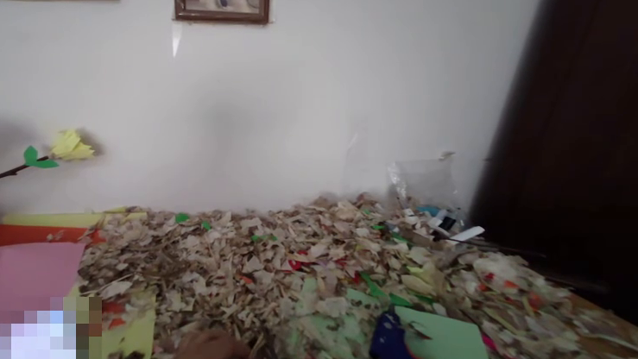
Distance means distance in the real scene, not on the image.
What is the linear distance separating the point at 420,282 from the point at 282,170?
31.6 cm

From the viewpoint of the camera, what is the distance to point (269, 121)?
1.807 ft

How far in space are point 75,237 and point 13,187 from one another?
18.5cm

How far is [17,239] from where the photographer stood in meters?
0.375

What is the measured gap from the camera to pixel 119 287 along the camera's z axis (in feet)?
1.152

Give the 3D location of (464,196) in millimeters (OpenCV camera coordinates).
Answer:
(328, 40, 825)

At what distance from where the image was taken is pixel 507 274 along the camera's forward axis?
1.944 feet

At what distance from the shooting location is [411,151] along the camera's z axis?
2.308ft

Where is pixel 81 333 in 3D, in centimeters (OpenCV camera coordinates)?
(-36.4, 32.3, 39.5)

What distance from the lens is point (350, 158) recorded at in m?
0.650

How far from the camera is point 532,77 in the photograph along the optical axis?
2.161ft

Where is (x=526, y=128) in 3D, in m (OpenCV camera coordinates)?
(0.405, -0.152, 0.711)

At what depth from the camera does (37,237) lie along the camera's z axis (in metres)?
0.391

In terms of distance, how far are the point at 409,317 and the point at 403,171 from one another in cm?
36.7

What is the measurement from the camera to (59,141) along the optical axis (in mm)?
332
